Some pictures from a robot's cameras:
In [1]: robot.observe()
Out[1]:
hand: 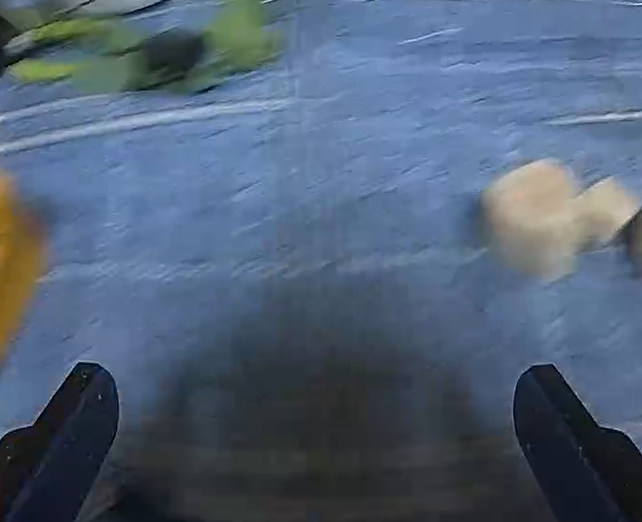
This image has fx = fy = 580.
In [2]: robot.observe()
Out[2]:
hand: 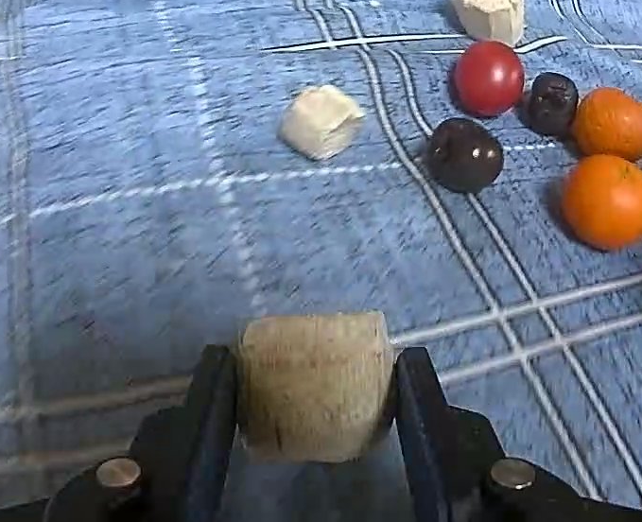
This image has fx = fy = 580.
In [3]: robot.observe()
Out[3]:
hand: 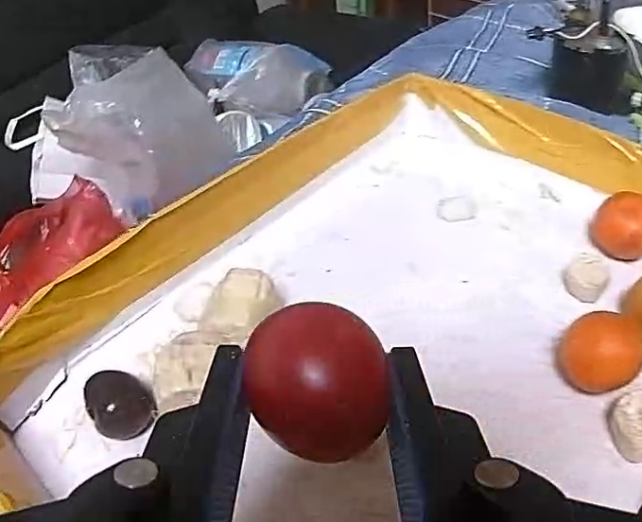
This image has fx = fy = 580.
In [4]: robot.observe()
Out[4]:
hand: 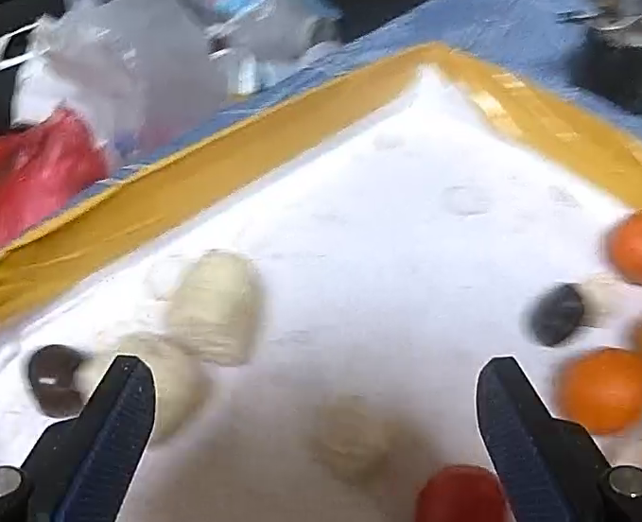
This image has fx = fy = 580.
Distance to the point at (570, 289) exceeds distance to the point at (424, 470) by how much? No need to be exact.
4 centimeters
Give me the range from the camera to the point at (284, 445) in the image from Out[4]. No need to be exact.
19 centimeters
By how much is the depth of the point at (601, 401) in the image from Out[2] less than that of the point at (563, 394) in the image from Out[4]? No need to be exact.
4 centimeters
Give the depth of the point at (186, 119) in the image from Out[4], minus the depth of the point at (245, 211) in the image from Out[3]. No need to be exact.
32 centimeters
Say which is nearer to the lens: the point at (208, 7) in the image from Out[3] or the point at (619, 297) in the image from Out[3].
the point at (619, 297) in the image from Out[3]
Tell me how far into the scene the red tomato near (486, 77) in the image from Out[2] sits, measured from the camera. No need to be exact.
22 centimeters
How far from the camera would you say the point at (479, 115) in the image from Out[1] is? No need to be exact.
24 centimeters
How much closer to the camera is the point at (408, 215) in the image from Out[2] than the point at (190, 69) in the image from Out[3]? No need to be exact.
69 centimeters
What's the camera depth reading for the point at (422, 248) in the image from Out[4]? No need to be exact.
26 centimeters
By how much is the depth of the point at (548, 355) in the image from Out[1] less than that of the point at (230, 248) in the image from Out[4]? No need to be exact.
7 centimeters
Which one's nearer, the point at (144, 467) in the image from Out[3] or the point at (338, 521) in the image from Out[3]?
the point at (144, 467) in the image from Out[3]
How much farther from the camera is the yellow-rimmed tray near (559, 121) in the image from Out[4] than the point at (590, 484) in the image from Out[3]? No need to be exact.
10 centimeters
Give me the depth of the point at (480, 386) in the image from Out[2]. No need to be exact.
16 centimeters
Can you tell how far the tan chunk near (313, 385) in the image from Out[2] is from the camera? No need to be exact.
11 centimeters
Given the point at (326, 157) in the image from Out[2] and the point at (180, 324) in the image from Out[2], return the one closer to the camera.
the point at (180, 324) in the image from Out[2]
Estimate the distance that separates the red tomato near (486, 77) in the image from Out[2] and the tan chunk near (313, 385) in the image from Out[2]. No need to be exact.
16 centimeters
